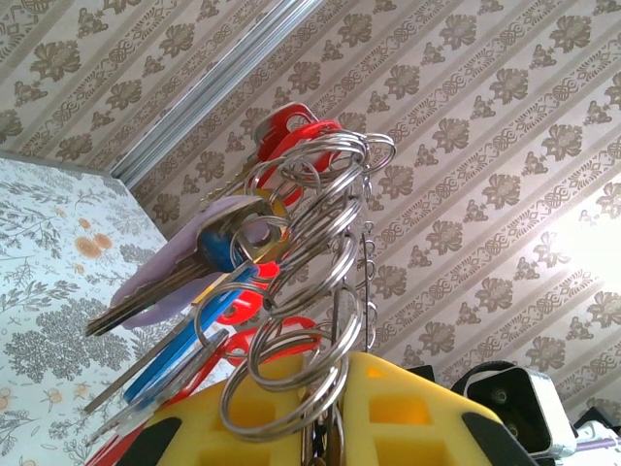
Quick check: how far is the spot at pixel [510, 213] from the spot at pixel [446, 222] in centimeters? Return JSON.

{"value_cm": 11.7}

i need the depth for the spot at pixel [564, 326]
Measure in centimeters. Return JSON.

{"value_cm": 69.0}

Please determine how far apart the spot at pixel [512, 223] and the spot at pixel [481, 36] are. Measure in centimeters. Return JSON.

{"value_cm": 35.8}

